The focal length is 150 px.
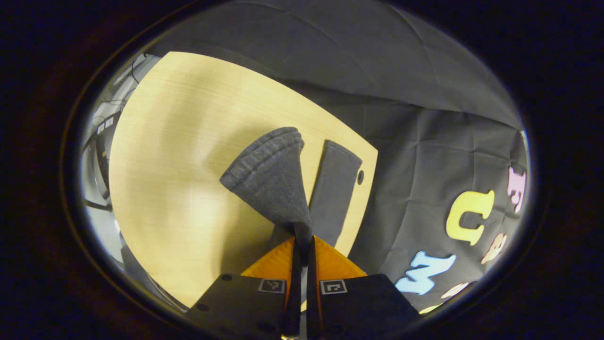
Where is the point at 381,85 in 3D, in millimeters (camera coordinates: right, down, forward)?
(537, -664, 752)

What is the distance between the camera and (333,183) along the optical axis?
0.455 metres

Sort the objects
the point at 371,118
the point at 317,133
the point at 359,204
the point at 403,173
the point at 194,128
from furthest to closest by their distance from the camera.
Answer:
the point at 371,118 → the point at 403,173 → the point at 359,204 → the point at 317,133 → the point at 194,128

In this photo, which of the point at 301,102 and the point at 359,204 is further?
the point at 359,204

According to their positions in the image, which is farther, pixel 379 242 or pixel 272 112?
pixel 379 242

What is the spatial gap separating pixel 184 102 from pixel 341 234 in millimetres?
722

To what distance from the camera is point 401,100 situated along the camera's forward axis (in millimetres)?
826

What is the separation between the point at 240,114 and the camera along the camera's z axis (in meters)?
0.234

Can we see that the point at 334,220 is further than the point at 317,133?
Yes

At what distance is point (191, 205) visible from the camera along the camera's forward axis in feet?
0.647

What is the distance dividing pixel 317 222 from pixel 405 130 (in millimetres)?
954

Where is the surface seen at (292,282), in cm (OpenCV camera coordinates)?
(-0.5, 6.7, 6.1)

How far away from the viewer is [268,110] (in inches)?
10.68

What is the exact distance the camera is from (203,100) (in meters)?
0.180

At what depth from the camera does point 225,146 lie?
227 mm

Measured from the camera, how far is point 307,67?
0.743 metres

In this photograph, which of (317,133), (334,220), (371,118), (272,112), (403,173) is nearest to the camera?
(272,112)

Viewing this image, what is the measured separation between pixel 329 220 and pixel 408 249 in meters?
0.643

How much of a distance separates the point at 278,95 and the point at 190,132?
0.194 meters

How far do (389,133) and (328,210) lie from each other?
85.1 cm

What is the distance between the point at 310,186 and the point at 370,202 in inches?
26.21

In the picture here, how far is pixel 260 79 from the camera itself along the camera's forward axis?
240 millimetres

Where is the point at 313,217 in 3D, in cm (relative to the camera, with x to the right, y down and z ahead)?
(3.3, 14.9, 42.2)
